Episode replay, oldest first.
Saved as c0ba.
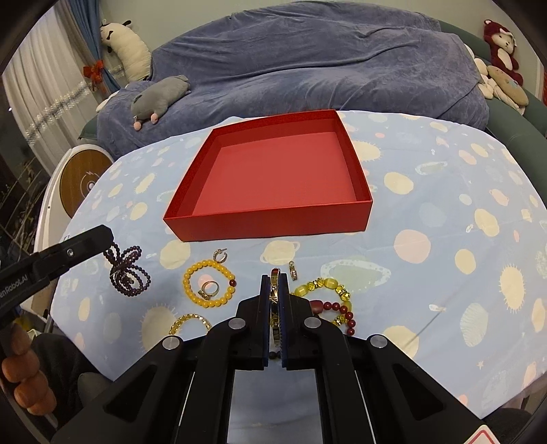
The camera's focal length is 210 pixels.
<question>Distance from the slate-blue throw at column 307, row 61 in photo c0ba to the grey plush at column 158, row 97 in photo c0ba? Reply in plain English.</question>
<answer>The distance separating the grey plush at column 158, row 97 in photo c0ba and the slate-blue throw at column 307, row 61 in photo c0ba is roughly 85.3 cm.</answer>
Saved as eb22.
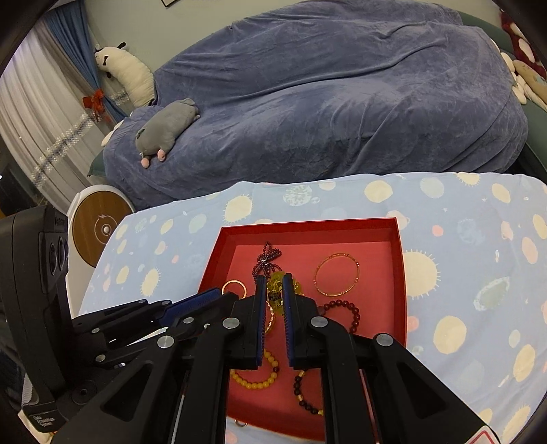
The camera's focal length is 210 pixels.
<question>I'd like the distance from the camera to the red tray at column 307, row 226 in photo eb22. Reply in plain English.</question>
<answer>The depth of the red tray at column 307, row 226 in photo eb22 is 26.7 cm.</answer>
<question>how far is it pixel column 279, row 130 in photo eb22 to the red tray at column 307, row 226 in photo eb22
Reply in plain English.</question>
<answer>The real-world distance between pixel column 279, row 130 in photo eb22 and the red tray at column 307, row 226 in photo eb22 is approximately 56.7 cm.</answer>
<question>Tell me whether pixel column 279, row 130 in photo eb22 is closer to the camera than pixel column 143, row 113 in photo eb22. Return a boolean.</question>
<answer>true</answer>
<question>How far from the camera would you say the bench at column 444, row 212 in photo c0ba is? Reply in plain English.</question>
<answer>The depth at the bench at column 444, row 212 in photo c0ba is 21.8 cm.</answer>
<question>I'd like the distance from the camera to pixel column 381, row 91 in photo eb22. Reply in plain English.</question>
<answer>In camera coordinates, pixel column 381, row 91 in photo eb22 has a depth of 60.8 cm.</answer>
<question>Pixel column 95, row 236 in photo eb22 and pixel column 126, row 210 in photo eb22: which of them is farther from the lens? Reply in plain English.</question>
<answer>Measured from the camera, the farther of pixel column 95, row 236 in photo eb22 and pixel column 126, row 210 in photo eb22 is pixel column 126, row 210 in photo eb22.</answer>
